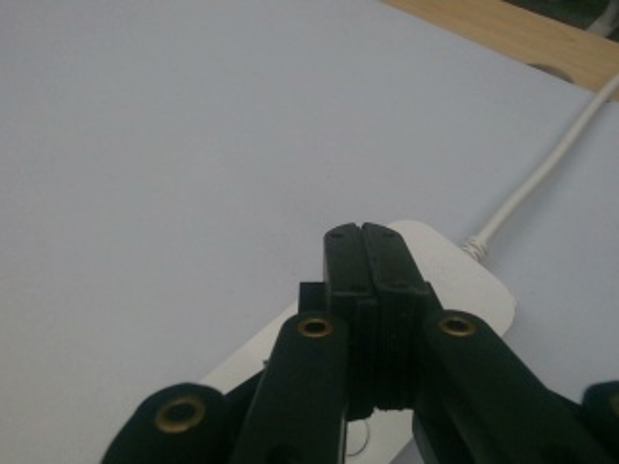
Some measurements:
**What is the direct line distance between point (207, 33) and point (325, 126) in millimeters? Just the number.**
144

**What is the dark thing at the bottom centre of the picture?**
A black gripper with its jaws closed.

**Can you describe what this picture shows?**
A black gripper is held over a white power strip with a cord, lying on a pale surface with a strip of light wood visible at the top right.

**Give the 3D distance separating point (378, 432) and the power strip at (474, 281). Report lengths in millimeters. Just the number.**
73

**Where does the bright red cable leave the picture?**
The cable is white, and it leaves at the right edge.

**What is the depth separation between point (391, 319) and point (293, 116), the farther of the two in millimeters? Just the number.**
203

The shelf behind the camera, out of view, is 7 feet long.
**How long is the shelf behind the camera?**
7 feet

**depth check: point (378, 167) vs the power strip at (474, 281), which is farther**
point (378, 167)

